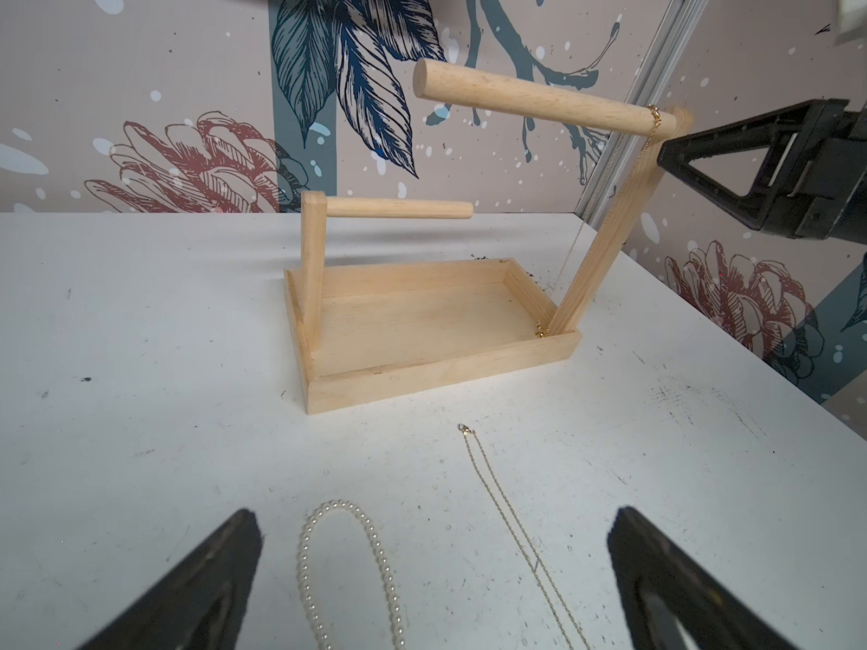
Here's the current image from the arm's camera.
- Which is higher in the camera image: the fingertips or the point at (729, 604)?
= The fingertips.
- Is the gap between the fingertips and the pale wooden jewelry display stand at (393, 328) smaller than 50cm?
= Yes.
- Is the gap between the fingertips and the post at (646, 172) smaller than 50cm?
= Yes.
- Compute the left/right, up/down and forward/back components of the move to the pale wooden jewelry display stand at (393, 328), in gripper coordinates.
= Left by 4.3cm, then down by 10.5cm, then forward by 29.5cm.
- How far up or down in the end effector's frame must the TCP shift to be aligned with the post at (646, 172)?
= Up by 5.1cm.
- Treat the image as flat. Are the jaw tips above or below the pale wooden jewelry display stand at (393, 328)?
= Below.
